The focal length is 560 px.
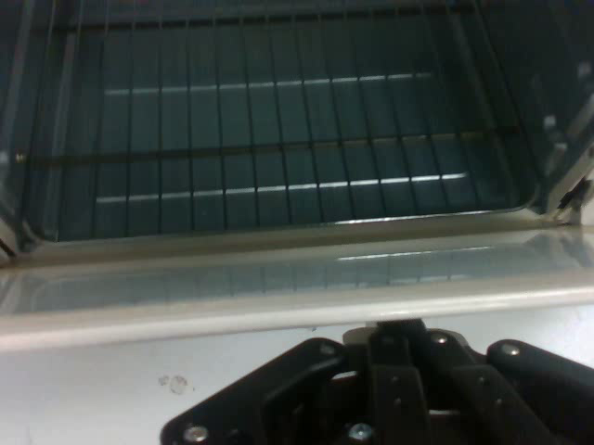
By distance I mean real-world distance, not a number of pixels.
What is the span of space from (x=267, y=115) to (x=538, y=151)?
21.9cm

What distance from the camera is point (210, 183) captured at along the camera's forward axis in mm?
454

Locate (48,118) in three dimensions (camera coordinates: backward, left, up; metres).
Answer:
(-0.457, 0.200, 0.084)

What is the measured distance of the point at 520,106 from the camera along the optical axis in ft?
1.47

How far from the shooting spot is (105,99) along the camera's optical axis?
490mm

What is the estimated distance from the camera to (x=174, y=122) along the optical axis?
482 millimetres

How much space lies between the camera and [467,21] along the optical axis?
530 mm

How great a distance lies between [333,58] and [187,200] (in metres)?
0.19

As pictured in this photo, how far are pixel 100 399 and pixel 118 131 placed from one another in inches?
8.90

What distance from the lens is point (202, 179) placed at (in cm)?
45.6

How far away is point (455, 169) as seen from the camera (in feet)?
1.52

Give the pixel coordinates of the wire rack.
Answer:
(277, 139)

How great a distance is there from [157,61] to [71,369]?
28.4 centimetres

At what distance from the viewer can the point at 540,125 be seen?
0.41m

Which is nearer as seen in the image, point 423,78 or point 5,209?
point 5,209

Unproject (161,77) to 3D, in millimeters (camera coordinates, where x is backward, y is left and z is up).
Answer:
(-506, 122, 130)
